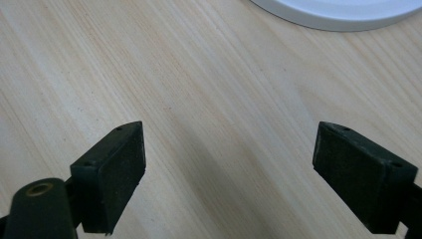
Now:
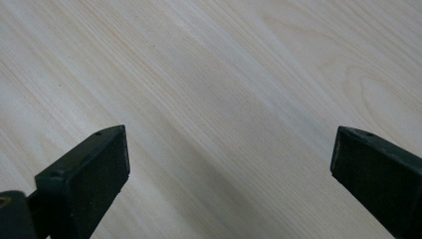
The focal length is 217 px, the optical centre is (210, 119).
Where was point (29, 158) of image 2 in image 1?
hidden
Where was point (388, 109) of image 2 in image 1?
out of view
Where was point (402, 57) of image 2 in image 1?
out of view
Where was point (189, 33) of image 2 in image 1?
[211, 98]
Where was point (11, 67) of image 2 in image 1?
[18, 112]
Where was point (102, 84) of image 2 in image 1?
hidden
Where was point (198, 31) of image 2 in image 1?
[222, 97]
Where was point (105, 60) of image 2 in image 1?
[115, 117]
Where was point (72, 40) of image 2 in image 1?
[84, 89]
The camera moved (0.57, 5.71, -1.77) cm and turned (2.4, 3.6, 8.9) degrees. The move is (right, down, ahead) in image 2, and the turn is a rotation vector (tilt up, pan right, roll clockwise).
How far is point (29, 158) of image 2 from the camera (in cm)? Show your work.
Match in image 1: hidden, so can't triangulate
Estimated depth ≈ 13.8 cm
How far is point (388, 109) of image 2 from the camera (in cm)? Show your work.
Match in image 1: out of view, so can't triangulate
Estimated depth ≈ 15.9 cm
